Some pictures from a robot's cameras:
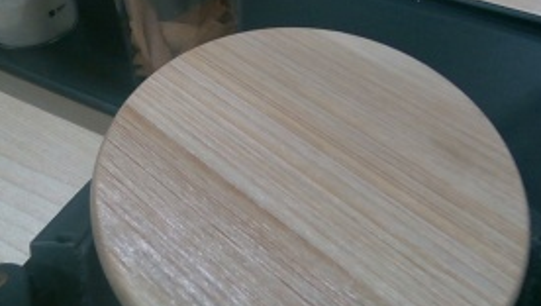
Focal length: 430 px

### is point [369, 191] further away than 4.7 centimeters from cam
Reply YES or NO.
YES.

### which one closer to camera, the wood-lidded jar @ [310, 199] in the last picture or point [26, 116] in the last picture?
The wood-lidded jar @ [310, 199] in the last picture is the nearer one.

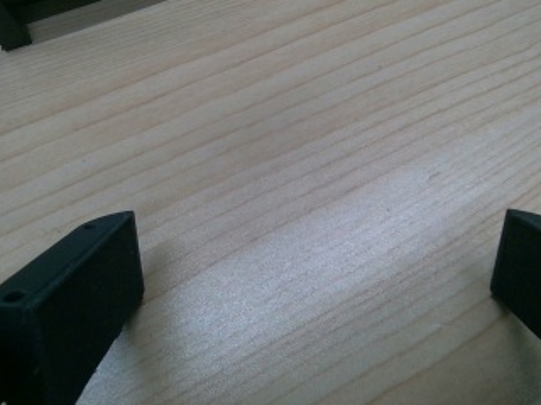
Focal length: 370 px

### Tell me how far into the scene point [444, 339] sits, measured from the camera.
It's roughly 8.3 centimeters from the lens.

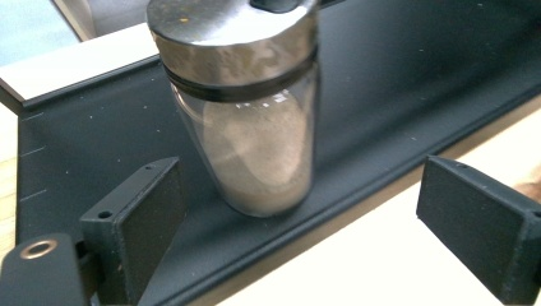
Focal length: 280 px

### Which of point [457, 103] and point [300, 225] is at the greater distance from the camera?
Point [457, 103], by depth.

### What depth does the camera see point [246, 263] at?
Roughly 13.2 centimeters from the viewpoint.

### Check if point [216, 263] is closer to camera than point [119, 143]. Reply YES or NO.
YES.

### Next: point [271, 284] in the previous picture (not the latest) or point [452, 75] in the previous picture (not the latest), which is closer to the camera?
The nearer one is point [271, 284] in the previous picture (not the latest).

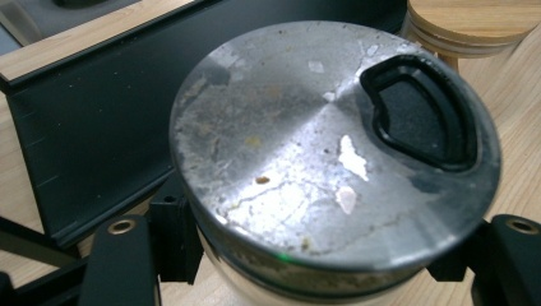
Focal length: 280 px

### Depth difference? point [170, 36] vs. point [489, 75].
The gap is 12.2 centimeters.

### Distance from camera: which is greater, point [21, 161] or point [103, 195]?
Looks like point [21, 161].

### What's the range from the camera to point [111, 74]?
Close to 24.6 centimeters.

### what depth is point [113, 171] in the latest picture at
Its depth is about 18.6 centimeters.

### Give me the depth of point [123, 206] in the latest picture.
It's roughly 16.9 centimeters from the lens.

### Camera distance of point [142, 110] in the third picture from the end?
The depth is 11.8 centimeters.

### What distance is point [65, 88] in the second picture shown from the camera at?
About 12.3 centimeters from the camera.

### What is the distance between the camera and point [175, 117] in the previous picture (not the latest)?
Somewhere near 19.5 centimeters.

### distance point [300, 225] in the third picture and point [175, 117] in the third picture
Looks like 11.6 centimeters.

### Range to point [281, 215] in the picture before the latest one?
Maybe 14.6 centimeters.

